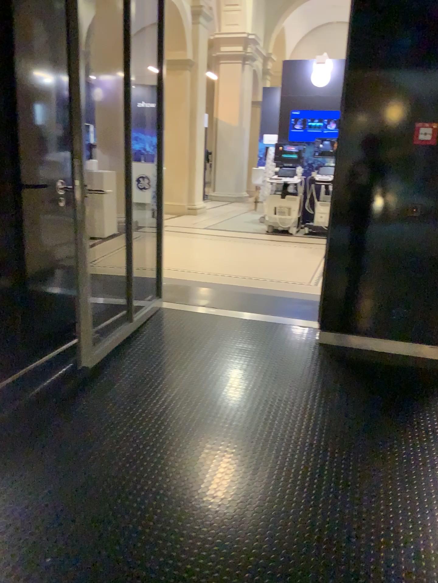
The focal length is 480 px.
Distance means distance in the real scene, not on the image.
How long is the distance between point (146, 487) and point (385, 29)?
9.43 feet

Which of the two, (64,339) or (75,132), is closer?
(75,132)

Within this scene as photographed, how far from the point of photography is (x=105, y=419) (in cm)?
252

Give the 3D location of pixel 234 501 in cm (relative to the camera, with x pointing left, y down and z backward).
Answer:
(-7, 89, -200)

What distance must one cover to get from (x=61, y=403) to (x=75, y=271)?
727mm

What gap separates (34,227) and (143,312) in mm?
1323

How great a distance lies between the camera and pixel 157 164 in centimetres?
384

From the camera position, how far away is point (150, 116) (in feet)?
12.2

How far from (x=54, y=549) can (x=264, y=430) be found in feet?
3.67

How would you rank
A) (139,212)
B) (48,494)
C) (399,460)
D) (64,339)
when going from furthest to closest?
(139,212) → (64,339) → (399,460) → (48,494)

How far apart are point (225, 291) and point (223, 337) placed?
1.14 metres

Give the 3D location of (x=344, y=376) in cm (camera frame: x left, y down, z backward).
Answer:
(-79, 57, -303)

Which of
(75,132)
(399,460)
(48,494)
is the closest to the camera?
(48,494)

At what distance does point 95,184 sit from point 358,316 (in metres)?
1.97

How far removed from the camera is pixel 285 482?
210 centimetres

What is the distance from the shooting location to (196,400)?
107 inches

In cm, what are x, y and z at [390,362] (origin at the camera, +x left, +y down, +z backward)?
(-114, 51, -320)

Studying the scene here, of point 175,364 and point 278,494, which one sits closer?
point 278,494

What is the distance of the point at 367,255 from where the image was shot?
3.30 m

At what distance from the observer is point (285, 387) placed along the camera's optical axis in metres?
2.89

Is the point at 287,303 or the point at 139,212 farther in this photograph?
the point at 287,303

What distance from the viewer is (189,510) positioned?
1.94m

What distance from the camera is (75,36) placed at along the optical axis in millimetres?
2404
